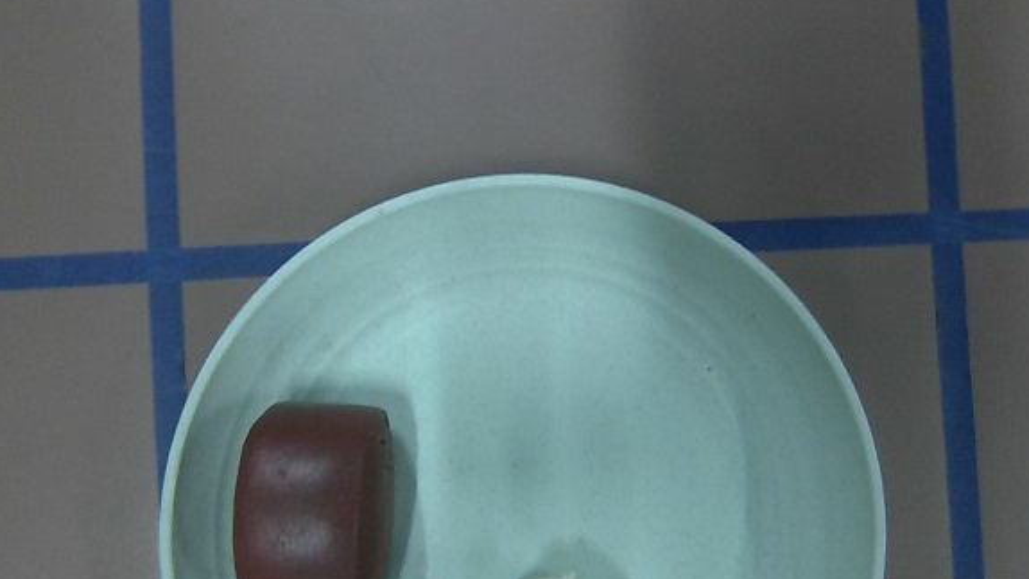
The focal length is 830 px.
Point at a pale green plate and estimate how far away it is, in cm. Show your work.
Position in the image: (621, 407)
Edges: (164, 497), (881, 497)
Size in the image = 881 - 164 = 717 px
Real size ≈ 19.6 cm
Depth = focal length * real size / size in the image = 830 * 19.6 / 717 = 22.7 cm
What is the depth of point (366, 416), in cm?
22.5
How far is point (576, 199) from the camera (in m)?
0.228
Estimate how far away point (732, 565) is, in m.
0.253
